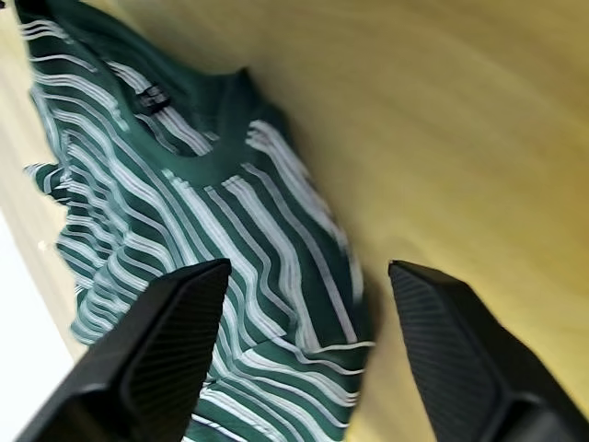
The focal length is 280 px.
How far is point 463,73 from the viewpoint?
0.09m

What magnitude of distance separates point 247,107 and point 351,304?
0.324ft

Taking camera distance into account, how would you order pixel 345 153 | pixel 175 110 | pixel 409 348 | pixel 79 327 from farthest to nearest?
1. pixel 79 327
2. pixel 175 110
3. pixel 345 153
4. pixel 409 348

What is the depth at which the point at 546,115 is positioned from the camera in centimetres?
7.6

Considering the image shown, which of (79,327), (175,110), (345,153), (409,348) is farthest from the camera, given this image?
(79,327)

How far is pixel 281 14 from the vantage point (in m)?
0.12

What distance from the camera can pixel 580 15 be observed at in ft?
0.22

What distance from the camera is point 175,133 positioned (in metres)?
0.16

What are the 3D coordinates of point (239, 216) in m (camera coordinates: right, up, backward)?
(-0.030, 0.011, -0.142)

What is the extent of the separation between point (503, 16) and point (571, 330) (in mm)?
96

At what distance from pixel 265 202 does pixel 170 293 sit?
0.211ft

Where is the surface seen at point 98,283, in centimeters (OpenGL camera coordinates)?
(-18.8, -4.2, -26.2)

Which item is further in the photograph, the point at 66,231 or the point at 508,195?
the point at 66,231

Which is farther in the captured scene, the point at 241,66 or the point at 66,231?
the point at 66,231

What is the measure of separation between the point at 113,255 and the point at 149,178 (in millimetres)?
109

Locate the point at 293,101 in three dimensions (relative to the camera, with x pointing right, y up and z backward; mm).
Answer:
(-3, 61, -124)

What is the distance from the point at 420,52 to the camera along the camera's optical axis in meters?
0.09

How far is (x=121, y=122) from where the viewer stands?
0.621 ft

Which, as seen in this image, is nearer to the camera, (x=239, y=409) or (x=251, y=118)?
(x=251, y=118)

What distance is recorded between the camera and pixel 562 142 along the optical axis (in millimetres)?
75

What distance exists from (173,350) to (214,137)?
0.337 ft

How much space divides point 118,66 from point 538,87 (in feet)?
0.71

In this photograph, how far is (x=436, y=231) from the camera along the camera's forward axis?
0.10 m
